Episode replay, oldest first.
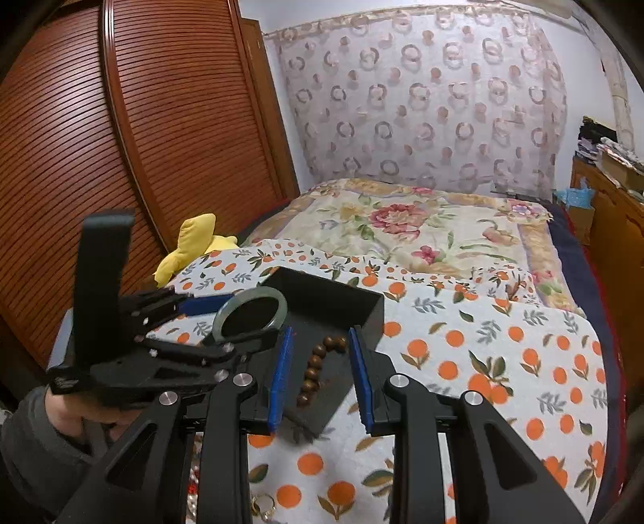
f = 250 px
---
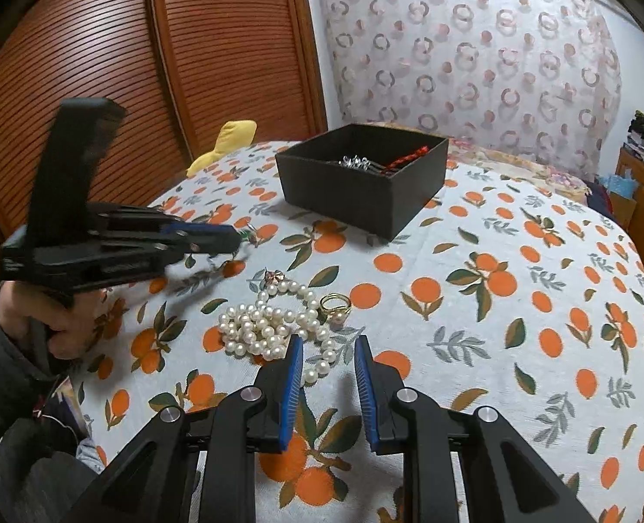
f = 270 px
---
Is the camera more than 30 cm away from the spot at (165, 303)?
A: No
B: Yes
A: No
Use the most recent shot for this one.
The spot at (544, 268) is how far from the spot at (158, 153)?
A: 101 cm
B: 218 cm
A: 101 cm
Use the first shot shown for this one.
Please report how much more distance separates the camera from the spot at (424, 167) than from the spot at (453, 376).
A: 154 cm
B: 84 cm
A: 154 cm
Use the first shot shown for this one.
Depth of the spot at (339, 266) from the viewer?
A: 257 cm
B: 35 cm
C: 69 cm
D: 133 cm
C: 69 cm
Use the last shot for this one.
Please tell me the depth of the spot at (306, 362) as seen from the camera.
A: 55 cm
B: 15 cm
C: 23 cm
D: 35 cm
B: 15 cm
